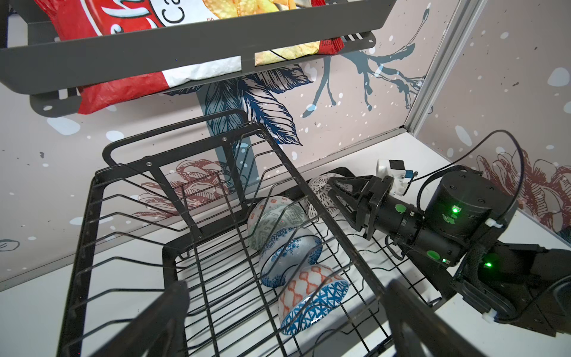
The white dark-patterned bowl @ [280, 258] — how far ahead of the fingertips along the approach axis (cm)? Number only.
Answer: 16.6
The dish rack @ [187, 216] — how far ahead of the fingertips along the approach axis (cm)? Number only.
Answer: 21.2
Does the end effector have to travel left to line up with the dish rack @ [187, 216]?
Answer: Yes
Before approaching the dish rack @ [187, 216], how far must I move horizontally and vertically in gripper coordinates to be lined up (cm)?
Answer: left: 16.0, down: 12.3
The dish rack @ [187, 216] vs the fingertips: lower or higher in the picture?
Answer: Higher
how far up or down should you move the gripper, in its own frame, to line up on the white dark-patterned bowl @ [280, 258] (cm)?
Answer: down: 16.5
